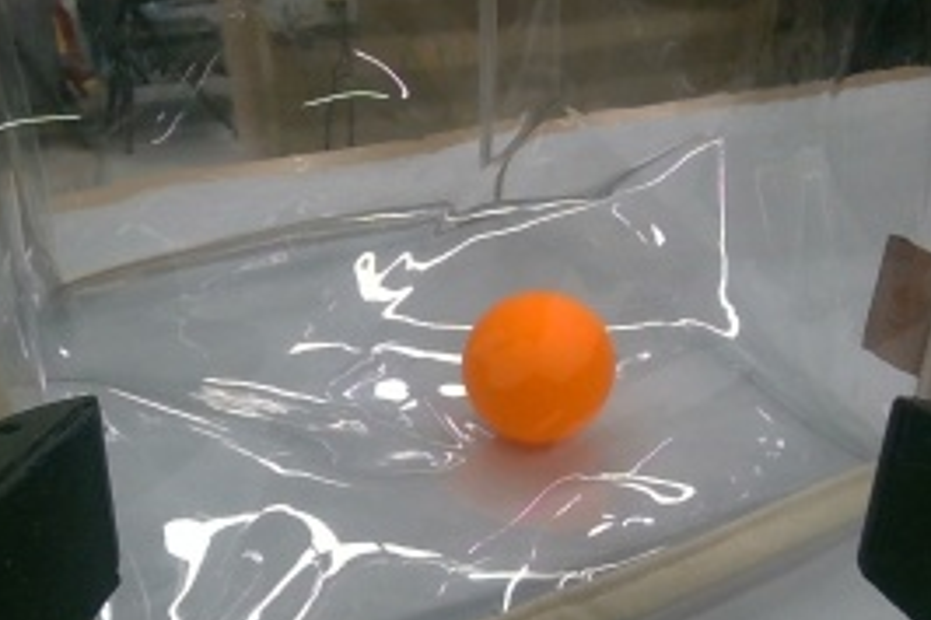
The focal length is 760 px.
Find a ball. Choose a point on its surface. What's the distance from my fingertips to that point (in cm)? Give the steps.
Where the fingertips would meet: at (474, 423), depth ≈ 11.2 cm
Ball: at (540, 366), depth ≈ 19.9 cm
Ahead = object depth - fingertip depth = 19.9 - 11.2 = 8.7 cm
Right of the fingertips ≈ 2.5 cm
Down from the fingertips ≈ -1.4 cm
Distance = sqrt(ahead^2 + right^2 + down^2) = sqrt(8.7^2 + 2.5^2 + (-1.4)^2) = 9.2 cm
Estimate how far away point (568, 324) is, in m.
0.20
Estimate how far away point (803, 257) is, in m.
0.31
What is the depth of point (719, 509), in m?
0.19
